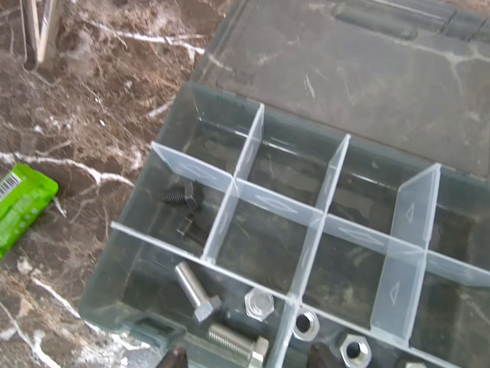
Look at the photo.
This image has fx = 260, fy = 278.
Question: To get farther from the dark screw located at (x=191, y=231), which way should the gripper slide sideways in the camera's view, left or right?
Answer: right

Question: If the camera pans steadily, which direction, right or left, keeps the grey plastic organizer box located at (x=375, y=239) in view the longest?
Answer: right

